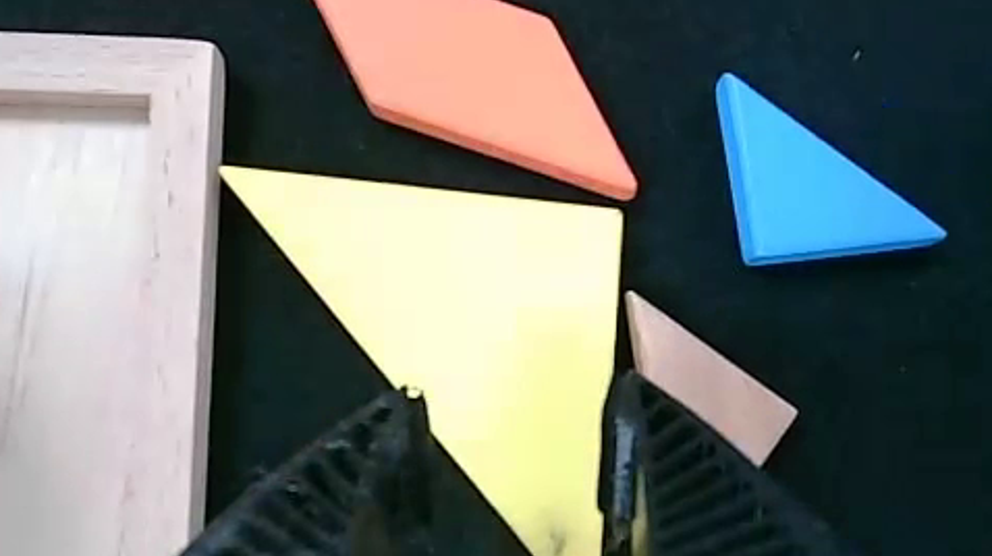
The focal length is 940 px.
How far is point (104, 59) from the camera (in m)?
0.16
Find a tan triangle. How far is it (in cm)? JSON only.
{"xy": [708, 376], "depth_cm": 16.0}
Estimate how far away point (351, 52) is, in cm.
16.5
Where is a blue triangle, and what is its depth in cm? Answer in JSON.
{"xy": [808, 185], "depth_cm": 16.4}
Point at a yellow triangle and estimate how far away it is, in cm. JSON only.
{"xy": [478, 308], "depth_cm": 15.9}
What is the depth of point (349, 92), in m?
0.17
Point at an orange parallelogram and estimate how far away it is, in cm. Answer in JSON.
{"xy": [463, 59], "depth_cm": 16.7}
